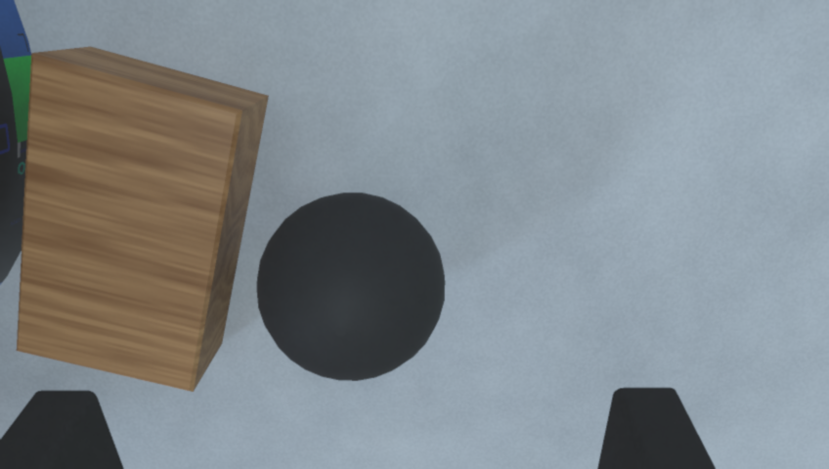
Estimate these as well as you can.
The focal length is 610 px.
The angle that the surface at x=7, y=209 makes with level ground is 90 degrees.
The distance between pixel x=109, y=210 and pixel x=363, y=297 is 5.5cm.
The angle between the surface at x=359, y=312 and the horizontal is 12 degrees.
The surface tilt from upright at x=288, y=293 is 53 degrees.
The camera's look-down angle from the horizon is 70 degrees.
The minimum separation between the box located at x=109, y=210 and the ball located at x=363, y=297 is 0.9cm.
